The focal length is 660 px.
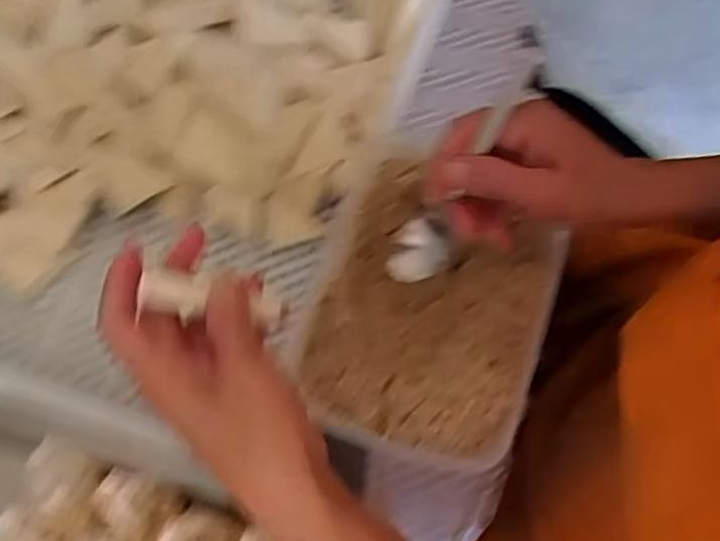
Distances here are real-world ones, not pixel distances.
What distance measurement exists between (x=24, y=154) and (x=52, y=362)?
0.480ft

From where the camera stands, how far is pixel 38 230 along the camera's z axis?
49.8cm

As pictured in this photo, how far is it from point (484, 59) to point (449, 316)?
24.4 centimetres

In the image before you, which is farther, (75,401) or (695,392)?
(75,401)

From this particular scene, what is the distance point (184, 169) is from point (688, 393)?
373 mm

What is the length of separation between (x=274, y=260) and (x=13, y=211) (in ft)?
0.603

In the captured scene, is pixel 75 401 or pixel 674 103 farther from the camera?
pixel 674 103

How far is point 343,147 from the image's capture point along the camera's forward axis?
525mm

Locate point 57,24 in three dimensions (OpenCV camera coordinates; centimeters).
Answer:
(-21.6, -17.7, 51.3)

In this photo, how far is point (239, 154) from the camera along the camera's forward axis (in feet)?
1.609

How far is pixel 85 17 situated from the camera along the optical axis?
20.08 inches

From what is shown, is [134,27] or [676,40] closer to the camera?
[134,27]

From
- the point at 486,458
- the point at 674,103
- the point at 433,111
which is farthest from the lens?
the point at 674,103

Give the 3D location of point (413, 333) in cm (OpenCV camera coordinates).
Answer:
(3.8, 4.5, 45.8)

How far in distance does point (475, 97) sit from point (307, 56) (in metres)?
0.145

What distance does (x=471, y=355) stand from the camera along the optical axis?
16.69 inches

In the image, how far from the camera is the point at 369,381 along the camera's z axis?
40.5cm

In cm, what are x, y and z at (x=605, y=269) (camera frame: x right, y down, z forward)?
(20.7, -0.1, 53.7)

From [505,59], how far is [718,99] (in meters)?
1.019

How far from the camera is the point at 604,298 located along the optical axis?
1.716 ft

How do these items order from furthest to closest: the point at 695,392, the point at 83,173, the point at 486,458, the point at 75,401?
the point at 83,173
the point at 75,401
the point at 486,458
the point at 695,392

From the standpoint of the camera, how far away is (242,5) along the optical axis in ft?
1.690

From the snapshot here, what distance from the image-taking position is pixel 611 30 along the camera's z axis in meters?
1.436
